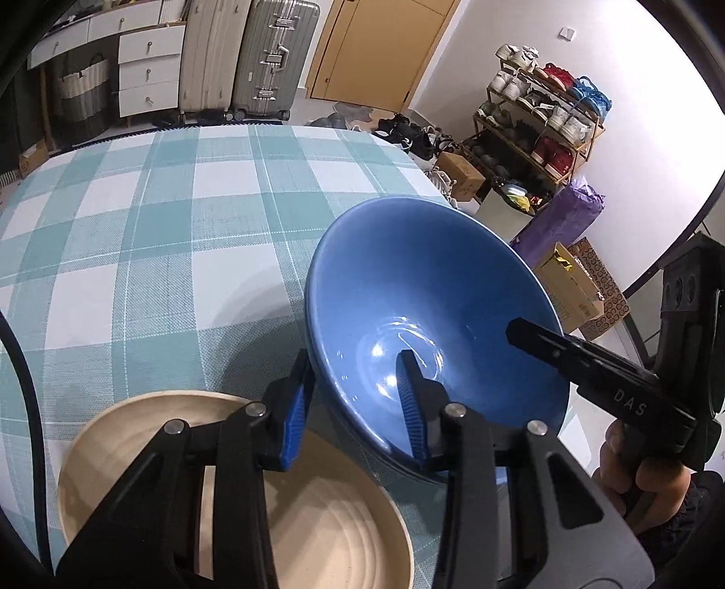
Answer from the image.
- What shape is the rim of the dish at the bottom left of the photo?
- Round
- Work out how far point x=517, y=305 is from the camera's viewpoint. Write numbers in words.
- one hundred ninety-four millimetres
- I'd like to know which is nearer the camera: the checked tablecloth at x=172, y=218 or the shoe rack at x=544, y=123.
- the checked tablecloth
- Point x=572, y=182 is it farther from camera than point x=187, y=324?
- yes
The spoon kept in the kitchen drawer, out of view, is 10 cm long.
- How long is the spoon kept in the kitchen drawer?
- The spoon is 10 cm long.
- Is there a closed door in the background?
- Yes
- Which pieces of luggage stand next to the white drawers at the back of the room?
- Two hard-shell suitcases
